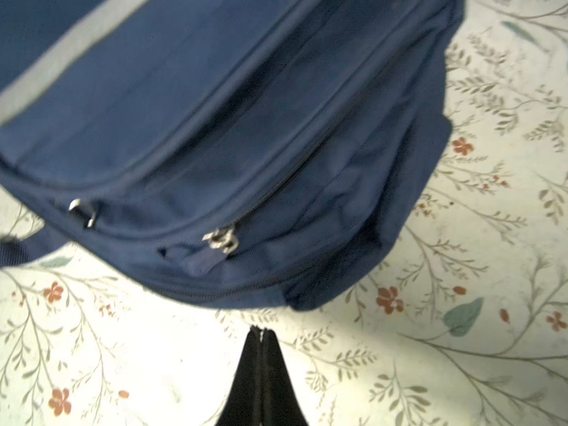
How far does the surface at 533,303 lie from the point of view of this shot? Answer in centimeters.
around 18 cm

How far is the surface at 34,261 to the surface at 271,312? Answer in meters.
around 0.20 m

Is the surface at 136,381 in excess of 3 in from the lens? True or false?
true

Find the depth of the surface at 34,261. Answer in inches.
around 7 in

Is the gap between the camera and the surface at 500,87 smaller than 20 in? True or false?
true

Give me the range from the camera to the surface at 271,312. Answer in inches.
around 7 in

